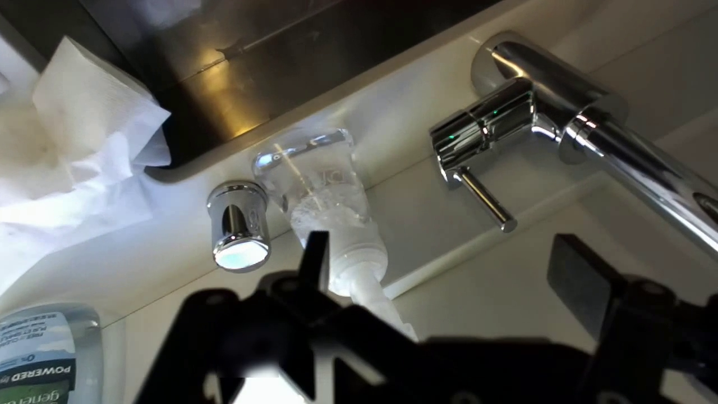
(1) What is the distance between the camera and the spot at pixel (x=590, y=136)? (in millimeters)
Solution: 259 millimeters.
(2) Give me the range from the camera to the soap near (x=337, y=185). (in millimeters)
Solution: 277 millimeters.
(3) From the detergent near (x=50, y=348), how far is the bench near (x=403, y=124)? (in millimeters)
Solution: 320 millimeters.
(4) i need the depth for the bench near (x=403, y=124)
(in millimeters)
Solution: 349 millimeters.
(5) Find the distance between the spot at pixel (x=431, y=108) and the chrome cap near (x=239, y=224). (in millimeters)
Solution: 183 millimeters.
(6) Need depth of the chrome cap near (x=239, y=224) from the camera. (in millimeters)
Solution: 299 millimeters.
(7) depth check: the tap near (x=538, y=95) beyond the spot at pixel (x=431, y=108)? (yes/no)
Solution: No.
